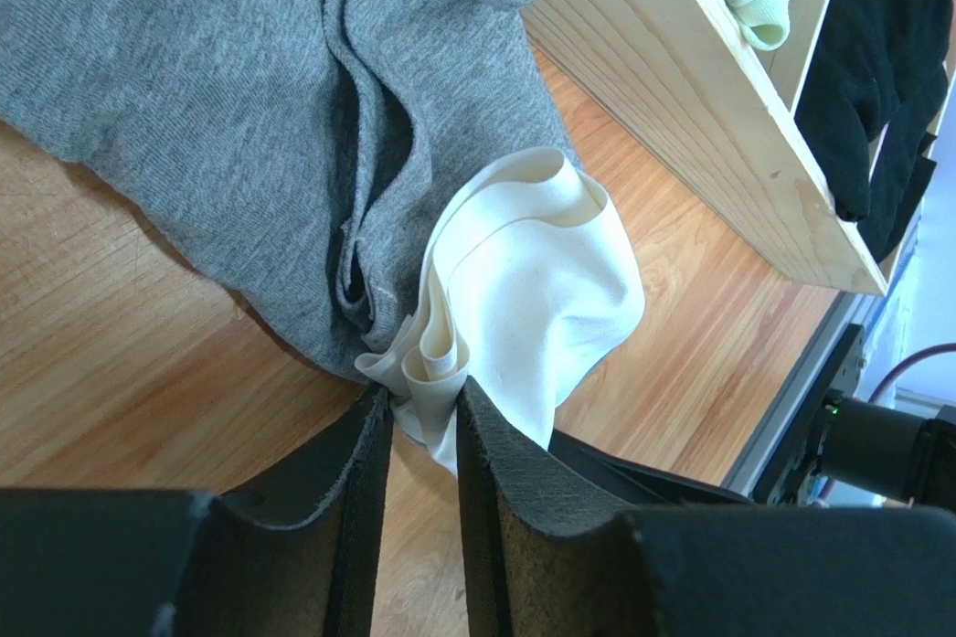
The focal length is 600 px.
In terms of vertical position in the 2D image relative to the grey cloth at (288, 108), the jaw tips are further down.
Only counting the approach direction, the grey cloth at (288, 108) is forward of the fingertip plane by 2.3 centimetres.
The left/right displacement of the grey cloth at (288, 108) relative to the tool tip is 2.6 centimetres to the left.
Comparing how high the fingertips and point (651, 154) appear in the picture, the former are lower.
